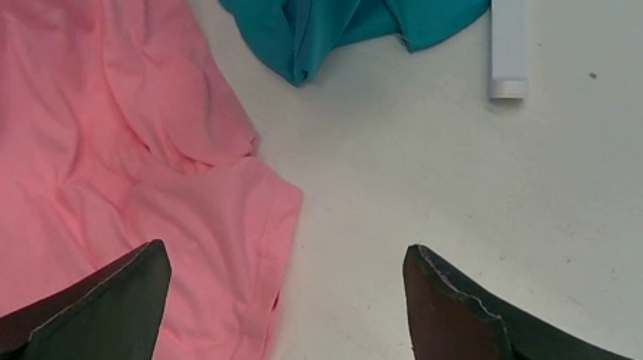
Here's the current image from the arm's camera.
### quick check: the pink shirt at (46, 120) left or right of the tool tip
left

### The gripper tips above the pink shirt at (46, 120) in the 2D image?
no

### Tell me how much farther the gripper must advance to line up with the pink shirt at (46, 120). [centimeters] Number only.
28.3

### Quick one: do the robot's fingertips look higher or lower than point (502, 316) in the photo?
higher

